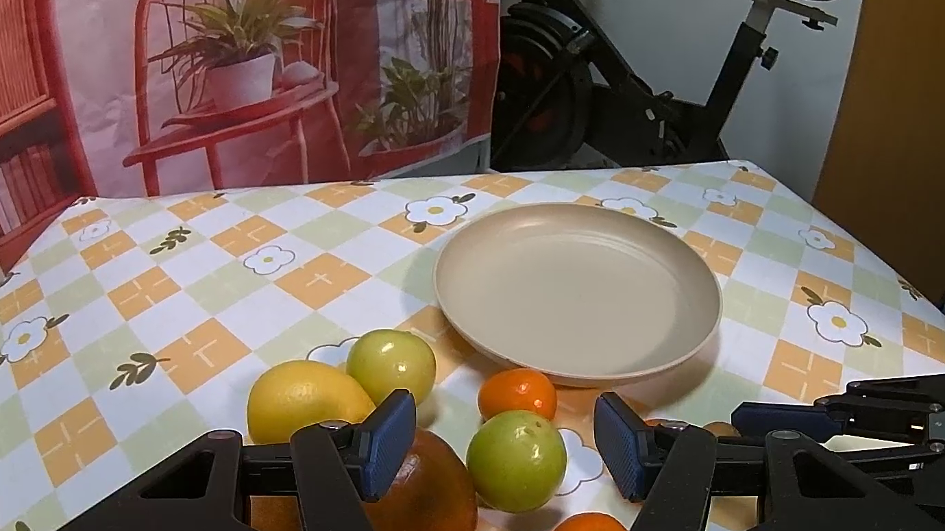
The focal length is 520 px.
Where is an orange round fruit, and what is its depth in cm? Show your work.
Position in the image: (518, 388)
Edge pixels: (478, 393), (556, 393)
Span in the image = 556 − 478 = 78 px
True span ≈ 3.9 cm
Distance = focal length × true span ÷ span in the image = 520 × 3.9 ÷ 78 = 26.0 cm
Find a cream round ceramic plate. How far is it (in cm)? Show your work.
Position in the image: (582, 295)
Edge pixels: (433, 275), (720, 314)
Span in the image = √((720 − 433)² + (314 − 275)²) = 290 px
True span ≈ 19.1 cm
Distance = focal length × true span ÷ span in the image = 520 × 19.1 ÷ 290 = 34.2 cm
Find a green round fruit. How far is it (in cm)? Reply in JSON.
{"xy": [518, 453], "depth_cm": 20.7}
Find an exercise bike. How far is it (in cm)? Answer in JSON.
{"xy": [548, 103], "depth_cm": 135.2}
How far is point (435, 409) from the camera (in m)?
0.277
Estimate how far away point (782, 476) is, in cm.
7.5
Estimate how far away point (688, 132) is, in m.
1.159
